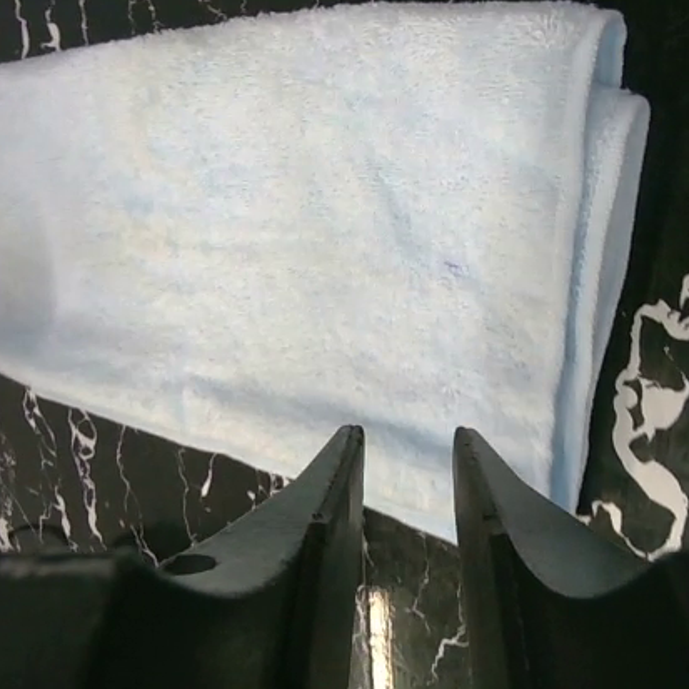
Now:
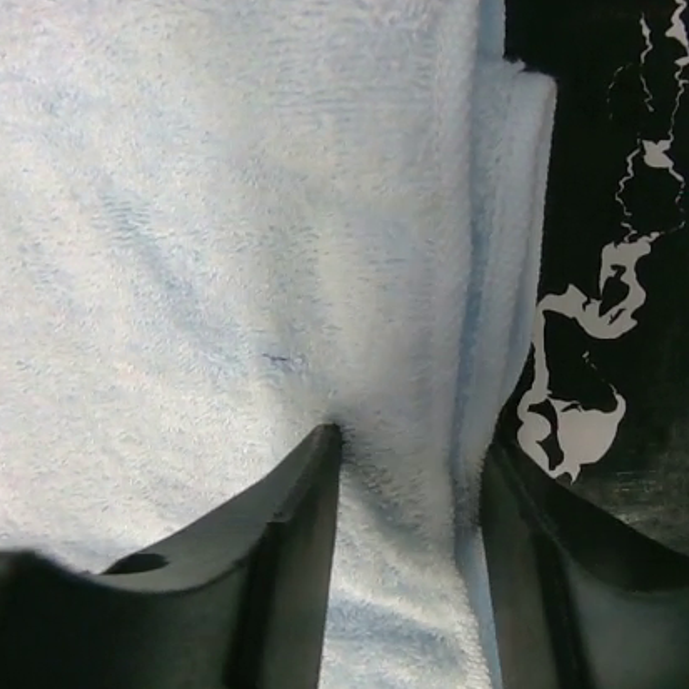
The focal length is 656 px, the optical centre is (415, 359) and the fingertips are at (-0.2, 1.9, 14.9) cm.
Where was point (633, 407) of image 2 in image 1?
out of view
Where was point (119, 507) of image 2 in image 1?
[329, 373]
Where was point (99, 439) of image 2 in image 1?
[327, 323]
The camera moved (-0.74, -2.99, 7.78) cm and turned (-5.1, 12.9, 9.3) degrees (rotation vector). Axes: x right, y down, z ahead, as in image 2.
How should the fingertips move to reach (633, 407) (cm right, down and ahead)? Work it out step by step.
Same point in image 1: out of view, so can't triangulate
Depth by eye ~ 14.0 cm
Right of the camera = (x - centre x) * depth / focal length = (633 - 415) * 14.0 / 656 = 4.7 cm
Down from the camera = (y - centre y) * depth / focal length = (407 - 359) * 14.0 / 656 = 1.0 cm
From the fingertips = (right, down, depth) - fingertips = (4.7, 1.0, 14.0) - (-0.2, 1.9, 14.9) = (4.9, -0.9, -0.9) cm
Would the fingertips close on that exact spot? maybe
